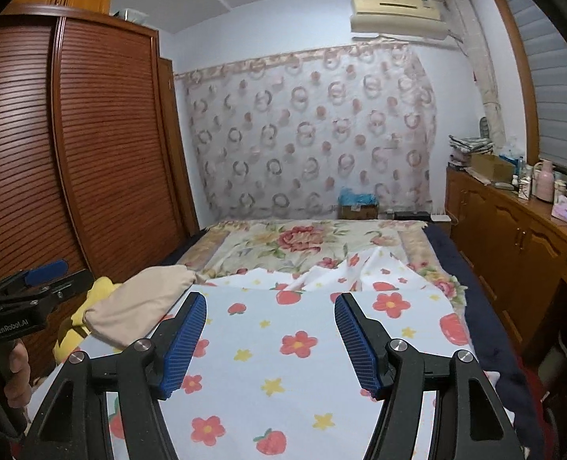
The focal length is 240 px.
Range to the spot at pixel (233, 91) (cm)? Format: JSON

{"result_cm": 188.6}

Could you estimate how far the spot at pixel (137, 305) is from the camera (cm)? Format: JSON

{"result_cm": 38.4}

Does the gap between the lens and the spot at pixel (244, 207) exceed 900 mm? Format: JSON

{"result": true}

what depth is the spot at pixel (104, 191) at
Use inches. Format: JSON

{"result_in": 32.6}

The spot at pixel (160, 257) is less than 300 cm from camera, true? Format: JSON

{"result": true}

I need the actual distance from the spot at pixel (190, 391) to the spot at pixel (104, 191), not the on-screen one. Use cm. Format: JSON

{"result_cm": 94.4}

